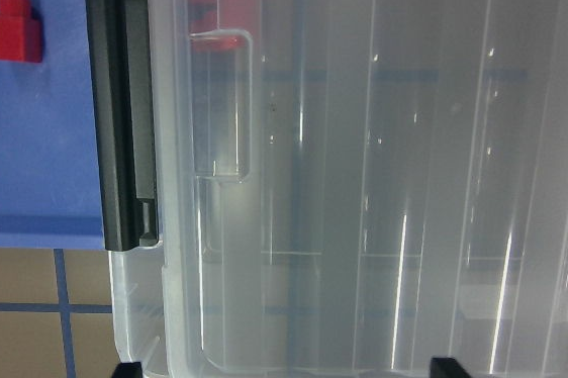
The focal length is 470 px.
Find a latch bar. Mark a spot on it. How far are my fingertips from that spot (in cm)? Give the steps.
Where the fingertips would meet: at (283, 370), depth ≈ 16.0 cm
Latch bar: at (119, 108), depth ≈ 26.8 cm
Ahead = object depth - fingertip depth = 26.8 - 16.0 = 10.8 cm
Right of the fingertips ≈ -8.5 cm
Down from the fingertips ≈ -11.1 cm
Straight-line distance = √(ahead² + right² + down²) = √(10.8² + (-8.5)² + (-11.1)²) = 17.7 cm
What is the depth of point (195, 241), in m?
0.299
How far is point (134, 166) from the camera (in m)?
0.280
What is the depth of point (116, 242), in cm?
28.6
